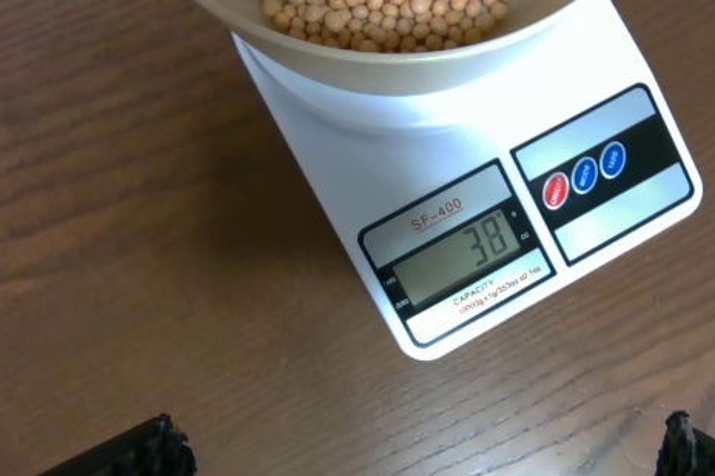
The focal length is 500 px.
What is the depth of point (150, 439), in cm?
8.7
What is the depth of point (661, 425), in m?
0.224
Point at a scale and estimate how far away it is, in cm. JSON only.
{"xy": [493, 182], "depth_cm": 21.3}
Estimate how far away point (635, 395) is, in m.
0.224
